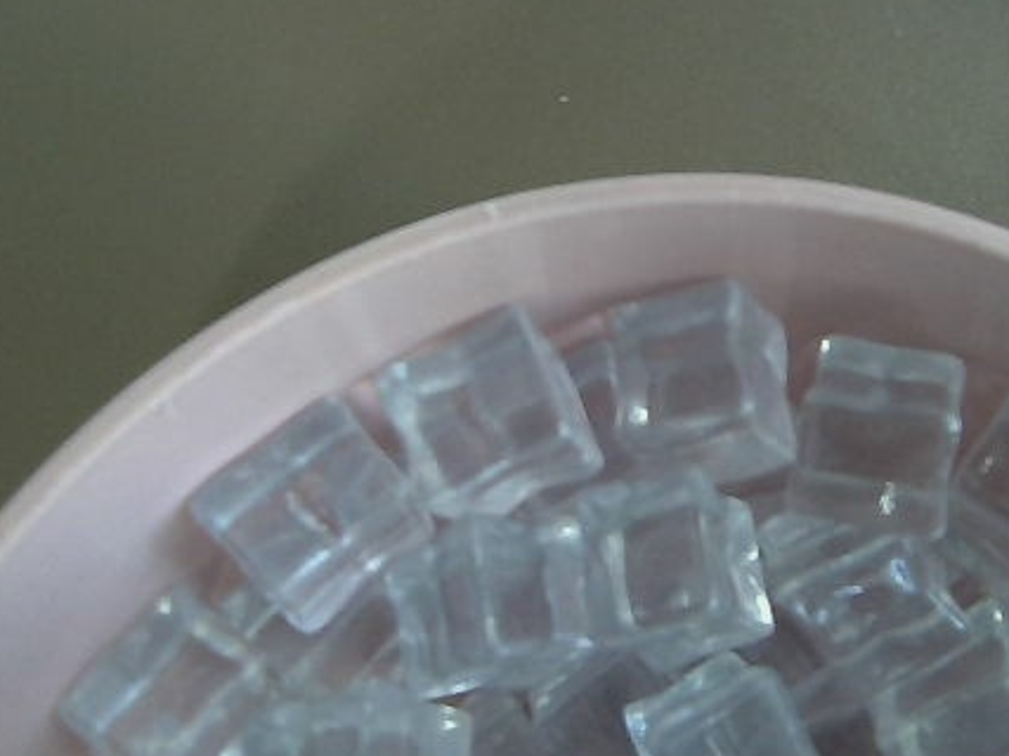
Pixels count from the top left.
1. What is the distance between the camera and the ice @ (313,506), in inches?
6.1 inches.
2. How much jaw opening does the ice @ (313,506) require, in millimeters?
25 millimeters.
